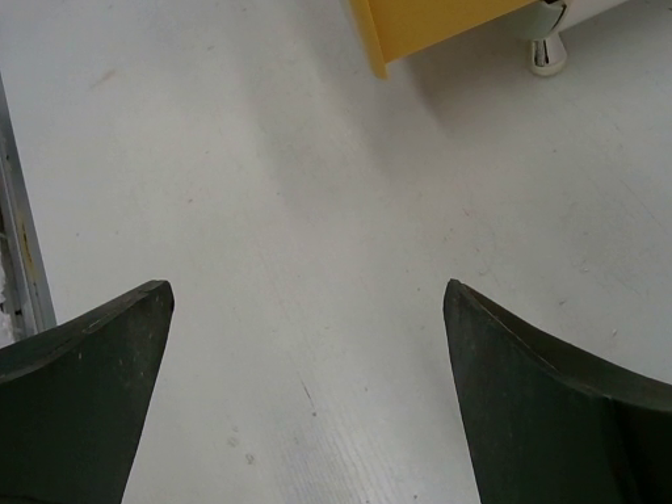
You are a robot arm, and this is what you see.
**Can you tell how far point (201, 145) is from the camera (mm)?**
403 millimetres.

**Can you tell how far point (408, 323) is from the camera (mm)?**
314 millimetres.

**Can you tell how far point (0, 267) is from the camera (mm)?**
419 millimetres.

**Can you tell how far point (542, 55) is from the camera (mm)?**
328 millimetres.

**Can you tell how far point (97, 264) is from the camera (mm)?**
394 millimetres.

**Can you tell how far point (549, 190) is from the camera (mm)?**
317 millimetres.

